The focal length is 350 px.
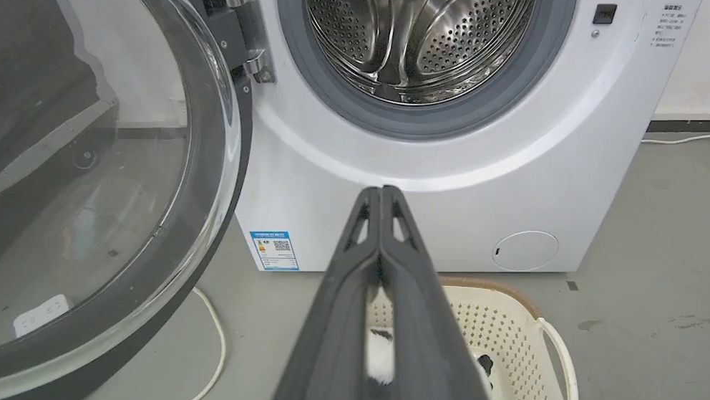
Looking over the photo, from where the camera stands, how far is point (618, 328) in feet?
1.85

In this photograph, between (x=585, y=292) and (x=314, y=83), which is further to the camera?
(x=585, y=292)

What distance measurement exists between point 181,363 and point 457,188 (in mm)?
529

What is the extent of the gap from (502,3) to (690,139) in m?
0.79

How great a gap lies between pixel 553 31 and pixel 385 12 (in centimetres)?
42.7

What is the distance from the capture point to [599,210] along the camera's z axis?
51.1cm

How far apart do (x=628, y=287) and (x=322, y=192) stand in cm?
59.6

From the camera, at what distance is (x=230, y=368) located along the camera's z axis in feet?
1.96

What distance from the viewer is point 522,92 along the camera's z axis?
16.52 inches

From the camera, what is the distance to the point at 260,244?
2.107 feet

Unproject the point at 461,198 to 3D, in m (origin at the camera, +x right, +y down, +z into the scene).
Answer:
(0.161, -0.002, 0.523)

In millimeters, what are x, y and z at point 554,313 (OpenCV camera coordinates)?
(352, 203, 599)

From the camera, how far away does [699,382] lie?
1.583 feet

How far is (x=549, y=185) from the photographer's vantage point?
48.9cm

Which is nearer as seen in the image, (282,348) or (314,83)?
(314,83)

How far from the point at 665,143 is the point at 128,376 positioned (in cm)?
138.9

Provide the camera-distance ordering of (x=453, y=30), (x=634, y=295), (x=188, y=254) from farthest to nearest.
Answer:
(x=453, y=30) > (x=634, y=295) > (x=188, y=254)

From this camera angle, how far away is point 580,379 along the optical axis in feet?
1.69

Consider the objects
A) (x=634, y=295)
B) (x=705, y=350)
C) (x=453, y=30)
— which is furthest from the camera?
(x=453, y=30)

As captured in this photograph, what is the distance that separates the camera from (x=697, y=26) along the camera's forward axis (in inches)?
29.61

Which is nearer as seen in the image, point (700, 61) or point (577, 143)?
point (577, 143)

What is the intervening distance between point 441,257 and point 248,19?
0.47 m

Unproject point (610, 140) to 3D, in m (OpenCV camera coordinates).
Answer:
(0.340, -0.078, 0.429)
